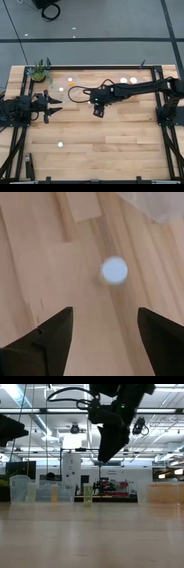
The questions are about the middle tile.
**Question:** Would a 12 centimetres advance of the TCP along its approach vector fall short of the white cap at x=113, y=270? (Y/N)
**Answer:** N

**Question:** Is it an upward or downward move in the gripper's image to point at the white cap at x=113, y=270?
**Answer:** up

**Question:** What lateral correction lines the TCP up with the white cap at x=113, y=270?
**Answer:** 1.1 centimetres right

